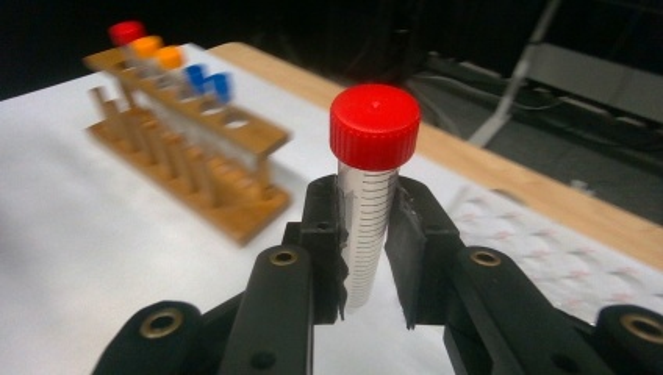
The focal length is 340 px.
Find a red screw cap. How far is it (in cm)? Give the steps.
Position in the image: (374, 121)
Edge pixels: (330, 127), (418, 127)
Size in pixels = 418 - 330 = 88 px
Actual size ≈ 1.7 cm
Distance = focal length · actual size / size in pixels = 340 · 1.7 / 88 = 6.6 cm
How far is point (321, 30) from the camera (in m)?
1.515
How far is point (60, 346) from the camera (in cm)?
22.6
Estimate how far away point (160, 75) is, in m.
0.301
